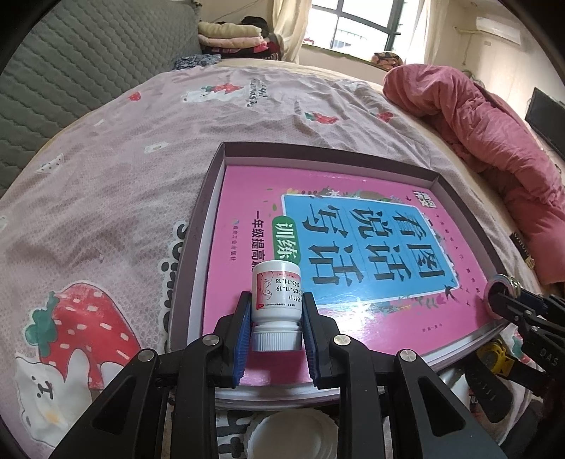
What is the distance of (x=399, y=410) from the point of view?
48mm

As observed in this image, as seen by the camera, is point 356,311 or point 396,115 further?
point 396,115

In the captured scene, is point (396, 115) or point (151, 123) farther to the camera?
point (396, 115)

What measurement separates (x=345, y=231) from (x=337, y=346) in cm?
12.5

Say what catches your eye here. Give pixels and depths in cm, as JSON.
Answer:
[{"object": "pink strawberry-print sheet", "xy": [117, 184], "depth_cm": 18.1}, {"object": "white medicine bottle", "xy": [276, 295], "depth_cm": 10.3}, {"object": "pink workbook", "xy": [353, 247], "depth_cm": 17.3}]

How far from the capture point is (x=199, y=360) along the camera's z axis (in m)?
0.066

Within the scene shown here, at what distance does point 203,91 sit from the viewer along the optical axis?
426mm

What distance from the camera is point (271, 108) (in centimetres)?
36.6

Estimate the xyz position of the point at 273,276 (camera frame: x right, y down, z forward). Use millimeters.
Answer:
(-3, 17, 108)

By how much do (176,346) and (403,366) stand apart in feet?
0.321

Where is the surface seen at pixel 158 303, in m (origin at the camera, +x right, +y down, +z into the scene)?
(-0.081, 0.041, 0.127)

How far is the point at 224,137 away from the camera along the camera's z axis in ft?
0.919

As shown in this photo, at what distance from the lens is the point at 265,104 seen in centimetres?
38.0

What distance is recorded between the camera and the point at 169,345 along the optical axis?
8.3 centimetres

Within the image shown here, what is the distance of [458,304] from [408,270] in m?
0.066

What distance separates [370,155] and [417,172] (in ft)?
0.276

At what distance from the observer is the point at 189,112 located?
32.6 cm

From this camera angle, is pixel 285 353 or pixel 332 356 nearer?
pixel 332 356
